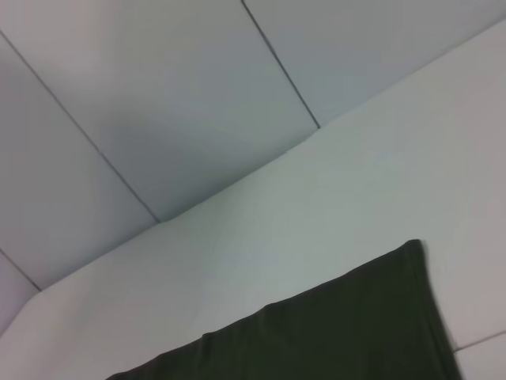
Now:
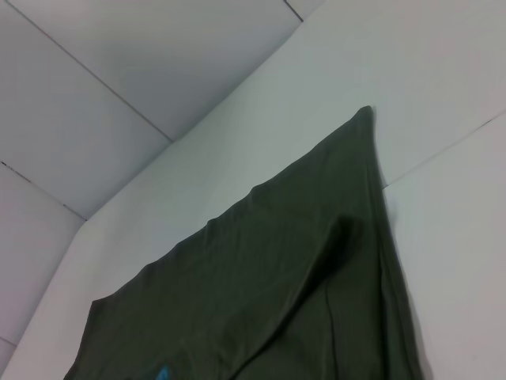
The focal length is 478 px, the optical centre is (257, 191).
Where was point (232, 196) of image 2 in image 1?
[236, 308]
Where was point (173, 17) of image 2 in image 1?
[189, 98]
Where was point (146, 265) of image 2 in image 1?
[114, 374]
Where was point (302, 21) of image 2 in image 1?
[319, 127]
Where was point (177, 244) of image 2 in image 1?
[158, 354]
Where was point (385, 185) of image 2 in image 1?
[456, 347]
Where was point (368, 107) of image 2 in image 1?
[417, 241]
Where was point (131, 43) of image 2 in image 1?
[139, 115]
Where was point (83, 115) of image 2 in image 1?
[67, 178]
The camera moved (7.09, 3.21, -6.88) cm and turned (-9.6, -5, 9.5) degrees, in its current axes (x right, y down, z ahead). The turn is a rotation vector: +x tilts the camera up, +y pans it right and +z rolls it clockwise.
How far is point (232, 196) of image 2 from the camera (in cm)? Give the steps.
Same point in image 1: (236, 308)
Lens distortion: small
Corrected for the turn = (236, 308) rotated by (9.6, 5, -9.5) degrees = (290, 225)
Shift in x = 290 − 232 = 58 px
Pixels from centre = 290 − 257 = 33 px
Depth = (focal length × move right − pixels from centre × move ahead) / shift = (478 × 7.09 − 33 × (-6.88)) / 58 = (3389.02 − (-227.04)) / 58 = 3616.06 / 58 = 62.3 cm
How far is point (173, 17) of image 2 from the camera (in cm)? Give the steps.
Same point in image 1: (189, 98)
Lens distortion: small
Corrected for the turn = (189, 98) rotated by (9.6, 5, -9.5) degrees = (207, 23)
Shift in x = 207 − 173 = 34 px
Pixels from centre = 207 − 257 = -50 px
Depth = (focal length × move right − pixels from centre × move ahead) / shift = (478 × 7.09 − (-50) × (-6.88)) / 34 = (3389.02 − 344) / 34 = 3045.02 / 34 = 89.6 cm
